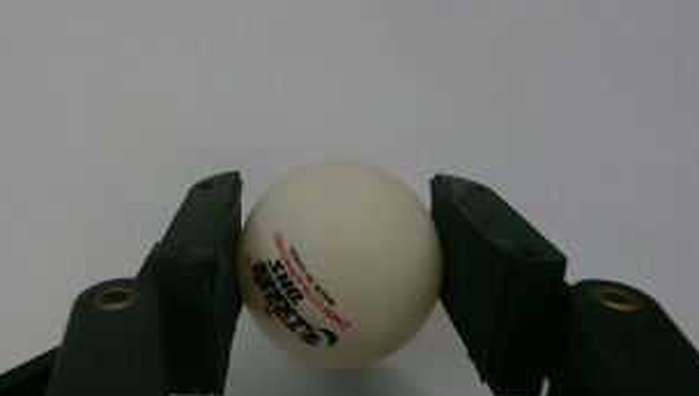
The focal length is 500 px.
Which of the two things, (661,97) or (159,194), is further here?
(661,97)

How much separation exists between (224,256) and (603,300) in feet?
0.178

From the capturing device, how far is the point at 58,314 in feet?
0.423

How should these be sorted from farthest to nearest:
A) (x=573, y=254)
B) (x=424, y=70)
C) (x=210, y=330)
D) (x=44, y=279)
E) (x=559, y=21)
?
(x=559, y=21) > (x=424, y=70) > (x=573, y=254) > (x=44, y=279) > (x=210, y=330)

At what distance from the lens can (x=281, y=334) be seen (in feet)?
0.272

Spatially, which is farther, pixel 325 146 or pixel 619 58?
pixel 619 58

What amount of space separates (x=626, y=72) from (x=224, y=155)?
6.36 inches

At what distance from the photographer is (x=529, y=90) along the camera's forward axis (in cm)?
19.7

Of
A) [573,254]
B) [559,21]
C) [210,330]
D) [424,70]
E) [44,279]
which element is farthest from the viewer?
[559,21]

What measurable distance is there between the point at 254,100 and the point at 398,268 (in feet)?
0.377

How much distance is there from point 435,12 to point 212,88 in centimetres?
10.2

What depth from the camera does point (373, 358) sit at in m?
0.085

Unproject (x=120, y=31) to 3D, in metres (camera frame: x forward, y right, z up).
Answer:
(0.190, -0.092, 0.067)

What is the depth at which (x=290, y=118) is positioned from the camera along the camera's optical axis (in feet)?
0.575

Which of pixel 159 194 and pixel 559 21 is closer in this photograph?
pixel 159 194

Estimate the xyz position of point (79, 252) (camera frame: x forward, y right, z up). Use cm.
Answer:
(13.9, -7.9, -1.6)

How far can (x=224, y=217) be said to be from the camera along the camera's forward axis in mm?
83

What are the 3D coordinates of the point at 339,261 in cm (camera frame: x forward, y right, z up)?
(8.0, -0.2, -1.0)

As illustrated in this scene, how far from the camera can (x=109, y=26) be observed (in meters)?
0.190

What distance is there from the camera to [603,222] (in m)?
0.169

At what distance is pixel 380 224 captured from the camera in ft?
0.274

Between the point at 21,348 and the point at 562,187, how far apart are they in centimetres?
17.0

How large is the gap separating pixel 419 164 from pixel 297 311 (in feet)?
0.331
